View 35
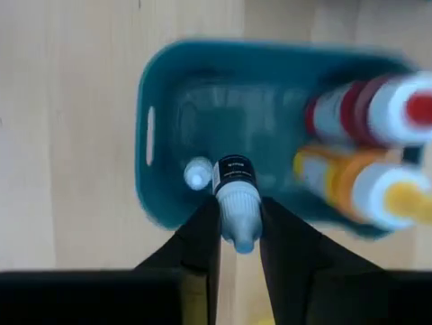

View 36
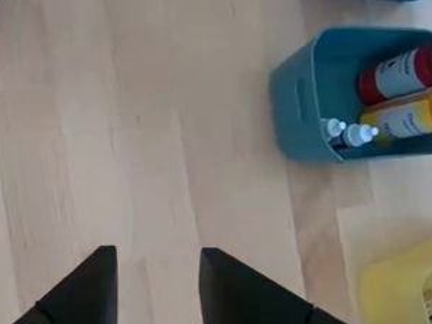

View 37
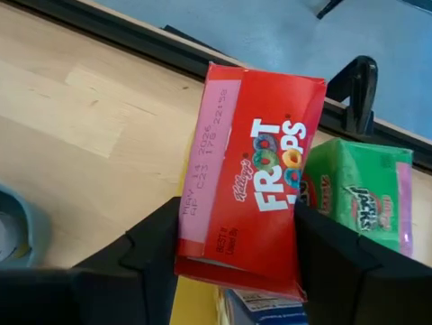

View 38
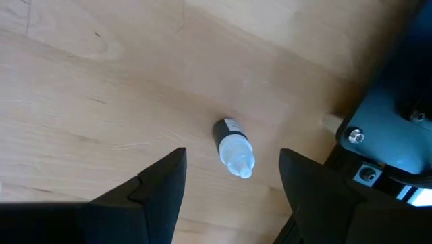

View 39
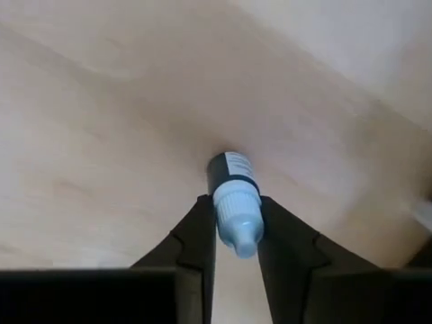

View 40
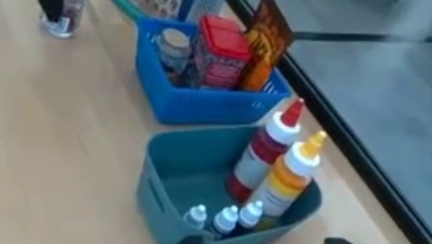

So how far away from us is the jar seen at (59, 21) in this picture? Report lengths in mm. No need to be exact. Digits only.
526
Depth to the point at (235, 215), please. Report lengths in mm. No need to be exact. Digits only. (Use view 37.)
85
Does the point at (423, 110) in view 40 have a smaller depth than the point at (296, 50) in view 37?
no
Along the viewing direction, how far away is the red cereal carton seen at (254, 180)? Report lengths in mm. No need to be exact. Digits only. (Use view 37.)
88
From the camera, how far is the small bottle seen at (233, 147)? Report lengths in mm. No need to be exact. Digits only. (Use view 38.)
115
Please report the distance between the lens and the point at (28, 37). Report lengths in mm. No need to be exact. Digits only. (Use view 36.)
317
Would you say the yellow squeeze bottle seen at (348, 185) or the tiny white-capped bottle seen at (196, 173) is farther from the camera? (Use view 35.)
tiny white-capped bottle
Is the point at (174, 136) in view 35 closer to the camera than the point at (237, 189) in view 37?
no
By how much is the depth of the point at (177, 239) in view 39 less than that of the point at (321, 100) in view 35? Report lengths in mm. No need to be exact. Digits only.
115
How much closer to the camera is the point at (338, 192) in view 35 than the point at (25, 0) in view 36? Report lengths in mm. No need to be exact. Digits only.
171
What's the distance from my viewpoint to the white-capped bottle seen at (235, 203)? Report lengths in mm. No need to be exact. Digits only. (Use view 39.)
93
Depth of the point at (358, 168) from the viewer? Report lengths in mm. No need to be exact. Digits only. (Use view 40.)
616
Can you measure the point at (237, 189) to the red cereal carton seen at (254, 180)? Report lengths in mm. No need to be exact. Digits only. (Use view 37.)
6
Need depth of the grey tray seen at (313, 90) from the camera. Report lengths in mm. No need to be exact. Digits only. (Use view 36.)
366
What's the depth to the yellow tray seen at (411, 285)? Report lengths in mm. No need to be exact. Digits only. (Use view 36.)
400
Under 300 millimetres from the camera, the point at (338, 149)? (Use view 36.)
no
